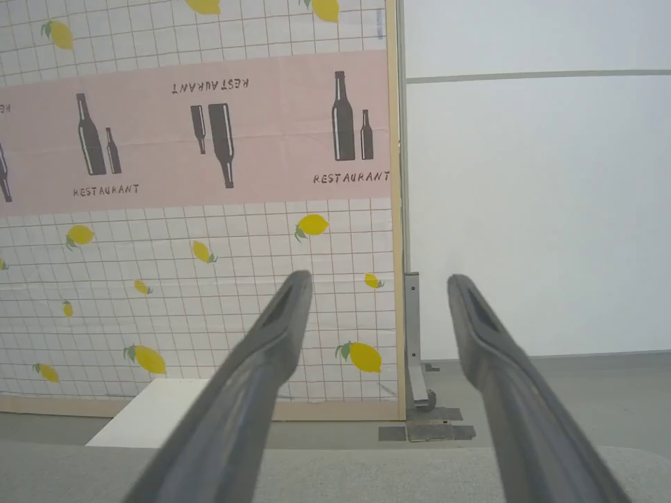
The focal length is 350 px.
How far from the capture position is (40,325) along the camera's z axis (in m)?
1.015

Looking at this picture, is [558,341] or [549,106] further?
[558,341]

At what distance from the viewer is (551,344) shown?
0.990 meters

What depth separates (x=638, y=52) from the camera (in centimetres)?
77.4

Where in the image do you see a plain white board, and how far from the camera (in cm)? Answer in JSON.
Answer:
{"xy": [590, 210], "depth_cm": 88.4}

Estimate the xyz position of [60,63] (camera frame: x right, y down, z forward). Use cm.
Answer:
(-62.5, -42.8, 81.2)

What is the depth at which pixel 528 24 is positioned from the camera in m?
0.801

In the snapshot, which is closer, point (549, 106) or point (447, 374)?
point (549, 106)

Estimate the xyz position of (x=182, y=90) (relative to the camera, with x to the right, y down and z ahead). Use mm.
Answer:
(-338, -358, 788)

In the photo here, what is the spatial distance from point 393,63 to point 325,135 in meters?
0.208

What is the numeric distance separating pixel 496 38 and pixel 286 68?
53.4cm

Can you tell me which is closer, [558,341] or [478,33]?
[478,33]

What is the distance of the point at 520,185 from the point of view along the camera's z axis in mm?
897

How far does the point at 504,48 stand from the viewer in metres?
0.823

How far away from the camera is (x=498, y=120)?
34.14 inches

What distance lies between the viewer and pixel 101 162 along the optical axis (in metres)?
0.857

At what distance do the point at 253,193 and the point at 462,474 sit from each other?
2.241 feet

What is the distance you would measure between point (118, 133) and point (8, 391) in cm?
91.4
